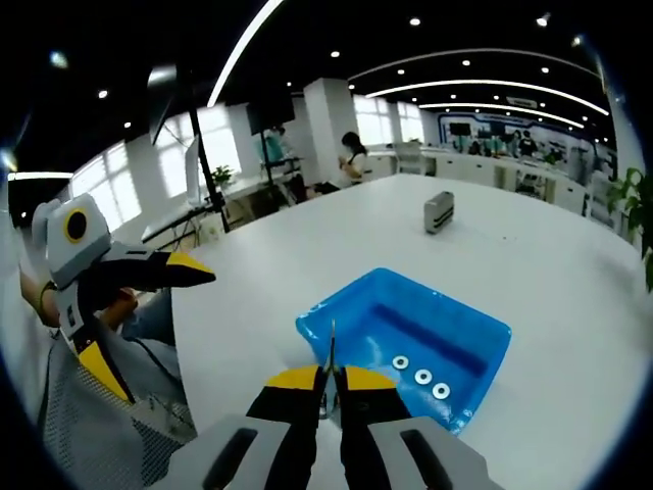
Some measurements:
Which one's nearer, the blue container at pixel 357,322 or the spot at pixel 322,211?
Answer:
That's the blue container at pixel 357,322.
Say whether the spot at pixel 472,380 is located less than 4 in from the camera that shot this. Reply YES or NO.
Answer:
NO
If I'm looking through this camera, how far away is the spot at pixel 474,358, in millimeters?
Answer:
That's 160 mm.
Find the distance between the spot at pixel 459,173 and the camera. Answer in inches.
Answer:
80.8 in, roughly.
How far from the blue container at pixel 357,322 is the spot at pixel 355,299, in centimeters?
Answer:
Best guess: 2.9 cm.
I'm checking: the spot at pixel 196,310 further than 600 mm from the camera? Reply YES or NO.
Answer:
NO
